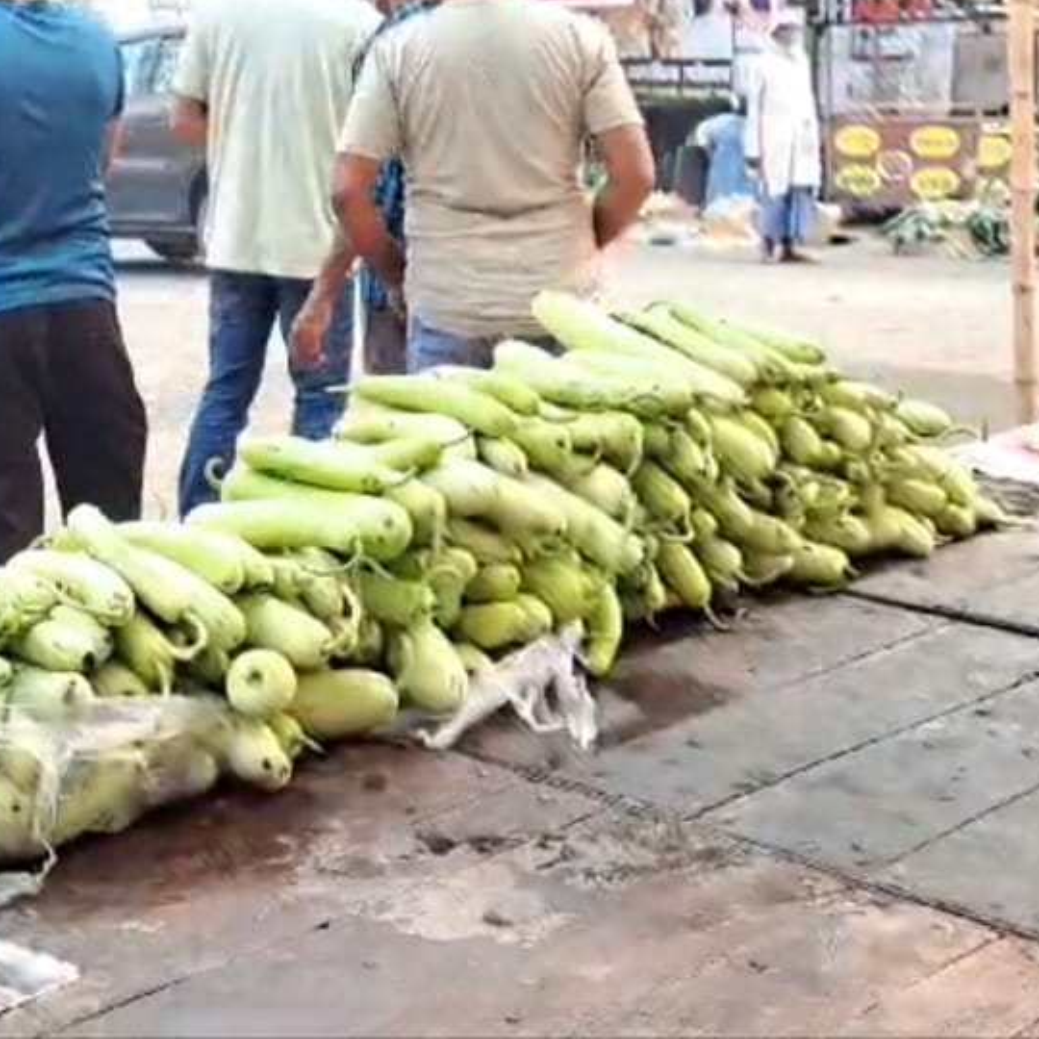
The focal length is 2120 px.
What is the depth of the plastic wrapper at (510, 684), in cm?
305.3
